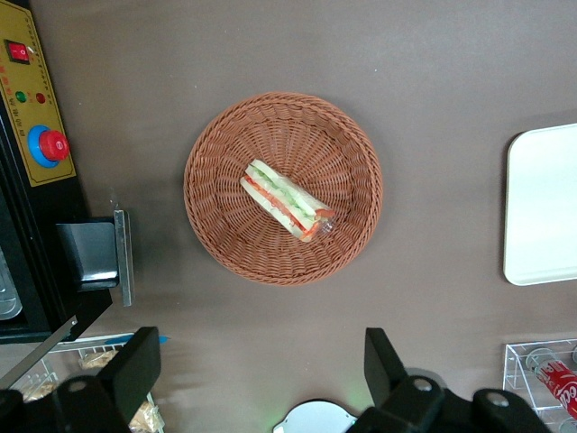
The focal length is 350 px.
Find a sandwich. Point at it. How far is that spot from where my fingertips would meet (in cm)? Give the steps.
Where the fingertips would meet: pixel (265, 333), depth: about 16.3 cm
Sandwich: pixel (287, 201), depth: about 48.3 cm
Forward = object depth - fingertip depth = 48.3 - 16.3 = 32.0 cm
Right of the fingertips: about 0.7 cm
Down from the fingertips: about -7.9 cm
Distance = sqrt(forward^2 + right^2 + down^2) = sqrt(32.0^2 + 0.7^2 + (-7.9)^2) = 33.0 cm
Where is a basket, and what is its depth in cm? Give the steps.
Location: (315, 135)
Edges: (183, 189), (382, 189)
Apparent size = 382 - 183 = 199 px
Physical size: about 29.3 cm
Distance from the camera = focal length * physical size / apparent size = 350 * 29.3 / 199 = 51.5 cm
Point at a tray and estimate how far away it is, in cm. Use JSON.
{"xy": [541, 207], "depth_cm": 56.0}
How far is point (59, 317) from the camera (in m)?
0.49
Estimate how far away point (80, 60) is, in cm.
51.3
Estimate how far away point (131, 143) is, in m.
0.55
